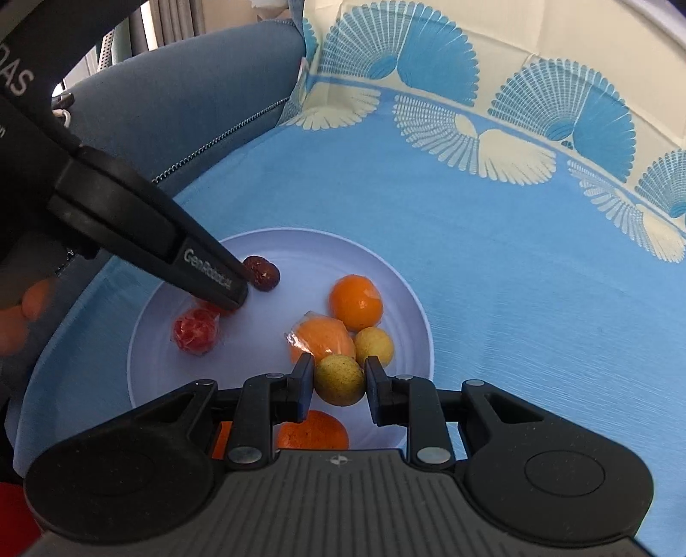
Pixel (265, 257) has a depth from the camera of 25.1 cm.
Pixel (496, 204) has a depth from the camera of 32.9 cm.
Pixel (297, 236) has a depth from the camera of 25.2 cm.
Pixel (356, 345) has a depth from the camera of 19.5 cm.
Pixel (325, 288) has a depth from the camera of 23.8 cm.
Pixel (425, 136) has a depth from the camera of 41.9 cm.
